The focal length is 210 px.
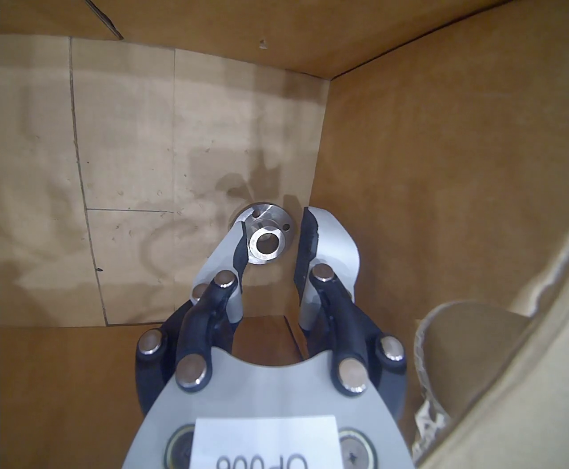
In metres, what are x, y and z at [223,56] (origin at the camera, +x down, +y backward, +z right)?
(-0.115, -0.140, -0.036)

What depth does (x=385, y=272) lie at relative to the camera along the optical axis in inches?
4.28

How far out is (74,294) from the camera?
0.17 meters

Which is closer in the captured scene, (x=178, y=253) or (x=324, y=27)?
(x=324, y=27)

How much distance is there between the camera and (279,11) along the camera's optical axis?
0.280 ft

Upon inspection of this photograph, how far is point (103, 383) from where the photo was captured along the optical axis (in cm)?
15.1

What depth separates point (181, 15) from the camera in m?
0.09

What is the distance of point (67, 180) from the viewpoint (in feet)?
0.46

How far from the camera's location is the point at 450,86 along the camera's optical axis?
0.249 ft

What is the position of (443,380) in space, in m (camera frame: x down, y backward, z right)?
(0.058, -0.072, 0.062)

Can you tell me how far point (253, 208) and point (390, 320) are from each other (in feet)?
0.40

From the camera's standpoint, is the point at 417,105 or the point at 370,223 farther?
the point at 370,223

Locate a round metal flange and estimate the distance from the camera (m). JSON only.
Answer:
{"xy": [265, 240], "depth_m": 0.187}

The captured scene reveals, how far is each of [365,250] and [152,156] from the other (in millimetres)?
157

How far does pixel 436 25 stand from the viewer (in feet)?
0.25

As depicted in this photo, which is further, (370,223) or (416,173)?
(370,223)

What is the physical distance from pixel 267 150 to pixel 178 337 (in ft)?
0.47

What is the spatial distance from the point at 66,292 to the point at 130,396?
0.10 metres
